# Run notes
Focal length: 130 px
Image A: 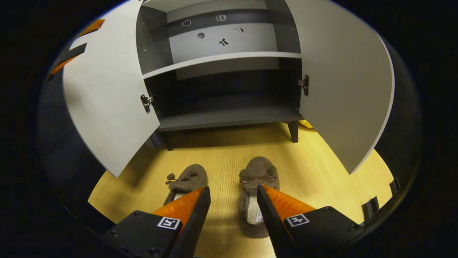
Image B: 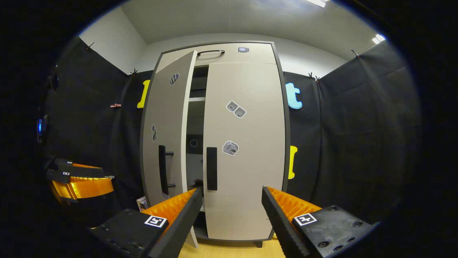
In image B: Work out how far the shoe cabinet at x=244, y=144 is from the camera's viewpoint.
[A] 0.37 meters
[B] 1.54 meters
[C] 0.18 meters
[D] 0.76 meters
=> A
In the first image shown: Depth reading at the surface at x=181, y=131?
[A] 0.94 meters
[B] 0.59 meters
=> B
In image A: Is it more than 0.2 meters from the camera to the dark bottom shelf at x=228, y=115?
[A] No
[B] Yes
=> B
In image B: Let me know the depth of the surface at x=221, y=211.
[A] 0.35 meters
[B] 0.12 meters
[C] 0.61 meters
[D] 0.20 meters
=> A
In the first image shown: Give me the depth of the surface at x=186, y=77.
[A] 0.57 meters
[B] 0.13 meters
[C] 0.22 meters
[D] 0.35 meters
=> A
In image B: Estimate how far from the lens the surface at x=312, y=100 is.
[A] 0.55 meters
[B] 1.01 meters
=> B
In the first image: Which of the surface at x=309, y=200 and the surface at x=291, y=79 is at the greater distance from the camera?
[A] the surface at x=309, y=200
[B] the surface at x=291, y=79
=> B
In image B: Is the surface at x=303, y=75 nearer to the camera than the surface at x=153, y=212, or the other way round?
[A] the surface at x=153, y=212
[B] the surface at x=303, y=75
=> A
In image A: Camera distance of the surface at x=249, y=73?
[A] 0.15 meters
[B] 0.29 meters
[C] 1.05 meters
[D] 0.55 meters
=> D
